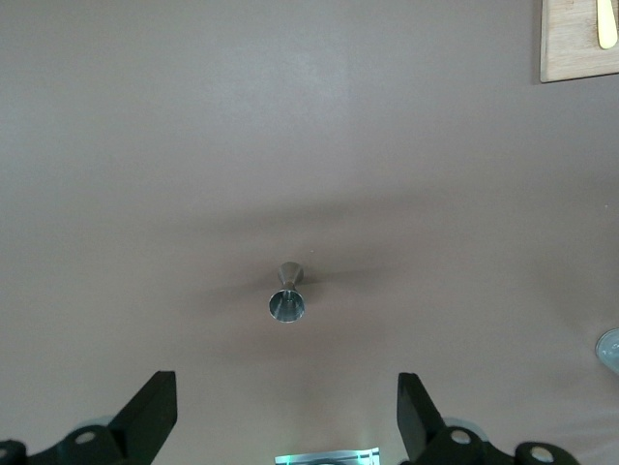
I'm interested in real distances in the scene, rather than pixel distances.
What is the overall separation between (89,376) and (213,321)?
247mm

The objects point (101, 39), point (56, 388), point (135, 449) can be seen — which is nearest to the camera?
point (135, 449)

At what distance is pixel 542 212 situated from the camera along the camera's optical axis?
1.897 ft

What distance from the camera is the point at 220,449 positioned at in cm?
69.4

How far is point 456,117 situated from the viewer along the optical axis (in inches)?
21.18

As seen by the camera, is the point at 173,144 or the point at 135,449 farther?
the point at 173,144

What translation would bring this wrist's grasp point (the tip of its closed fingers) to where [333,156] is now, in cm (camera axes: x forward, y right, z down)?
(38.6, 4.0, -18.0)

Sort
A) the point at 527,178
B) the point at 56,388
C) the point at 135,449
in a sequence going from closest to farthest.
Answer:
the point at 135,449
the point at 527,178
the point at 56,388

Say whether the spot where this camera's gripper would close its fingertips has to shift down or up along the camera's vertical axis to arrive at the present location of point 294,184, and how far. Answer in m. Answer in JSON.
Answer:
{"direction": "up", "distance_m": 0.140}

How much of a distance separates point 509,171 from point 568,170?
0.296 ft

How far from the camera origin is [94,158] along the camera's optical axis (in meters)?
0.543

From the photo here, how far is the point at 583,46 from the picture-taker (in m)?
0.498

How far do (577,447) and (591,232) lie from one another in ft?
1.393

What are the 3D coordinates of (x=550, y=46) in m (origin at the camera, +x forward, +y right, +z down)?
(0.498, 0.319, -0.254)

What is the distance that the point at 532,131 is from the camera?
544mm

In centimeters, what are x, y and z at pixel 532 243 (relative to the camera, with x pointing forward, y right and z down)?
(59.2, 34.9, 1.1)

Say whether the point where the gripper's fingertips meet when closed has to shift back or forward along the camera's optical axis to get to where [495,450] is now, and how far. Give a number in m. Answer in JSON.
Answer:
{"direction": "back", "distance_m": 0.056}

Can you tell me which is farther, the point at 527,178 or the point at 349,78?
the point at 527,178

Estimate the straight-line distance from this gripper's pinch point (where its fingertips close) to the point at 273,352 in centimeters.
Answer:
49.5

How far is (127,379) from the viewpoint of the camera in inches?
25.50

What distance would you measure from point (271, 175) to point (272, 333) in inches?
10.34

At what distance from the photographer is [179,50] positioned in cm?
50.6

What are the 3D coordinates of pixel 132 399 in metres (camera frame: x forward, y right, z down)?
(0.128, -0.062, 0.056)

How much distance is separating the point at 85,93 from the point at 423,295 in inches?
23.15

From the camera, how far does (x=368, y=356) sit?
645 millimetres

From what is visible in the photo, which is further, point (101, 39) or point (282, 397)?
point (282, 397)

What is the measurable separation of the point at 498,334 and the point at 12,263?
2.633ft
